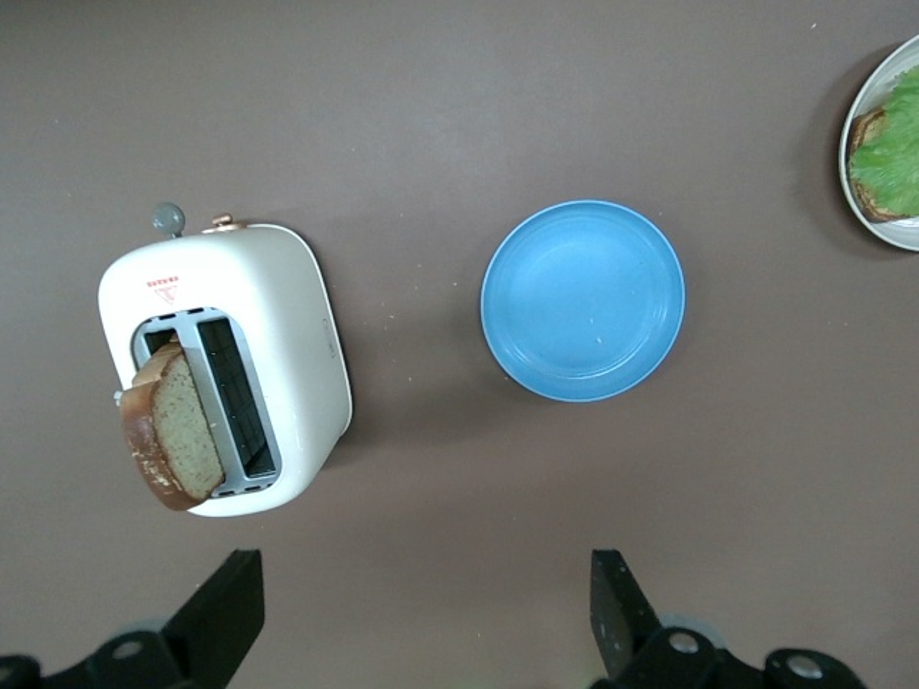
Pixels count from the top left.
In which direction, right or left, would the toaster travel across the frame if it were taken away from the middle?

Left

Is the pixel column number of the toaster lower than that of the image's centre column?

Yes

